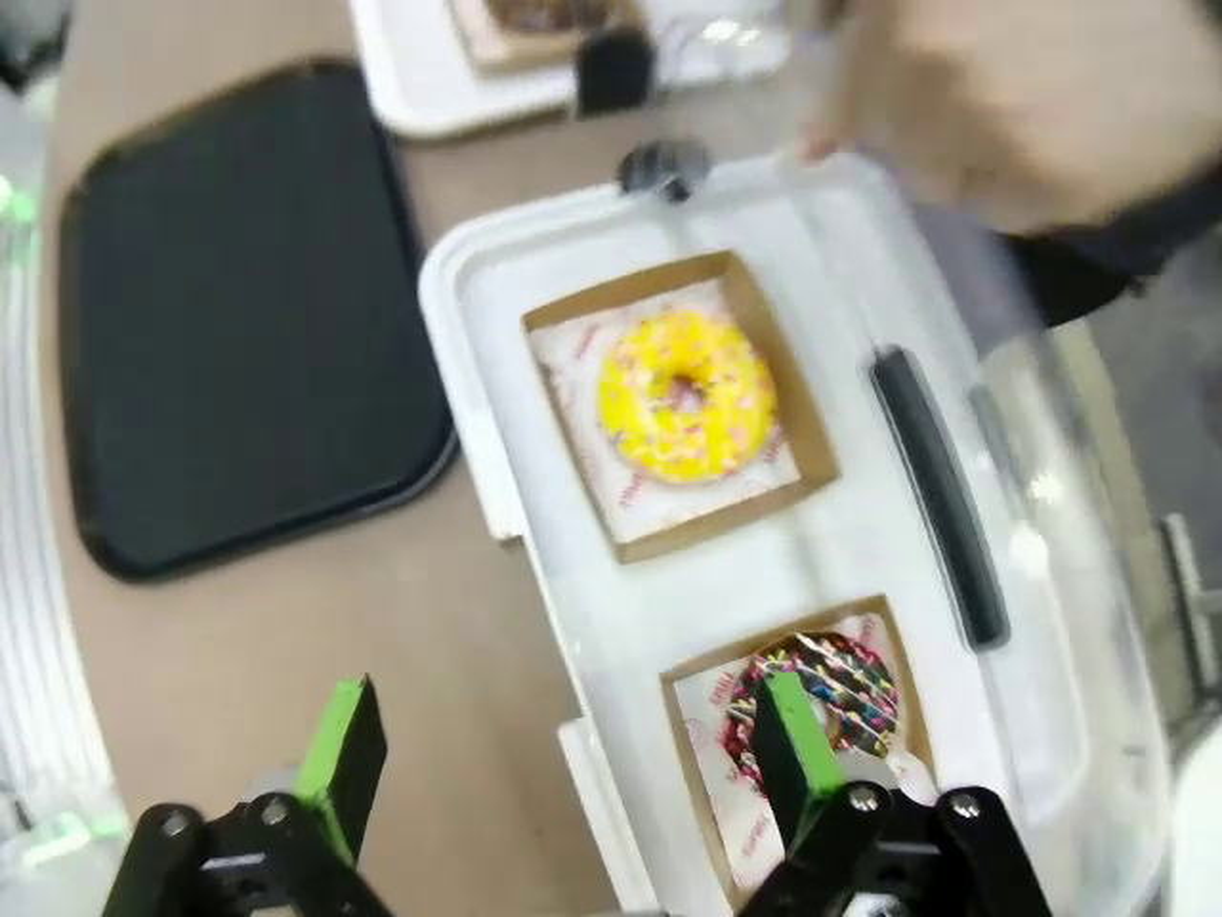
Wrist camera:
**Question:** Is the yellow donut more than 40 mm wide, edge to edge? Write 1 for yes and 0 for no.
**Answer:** 1

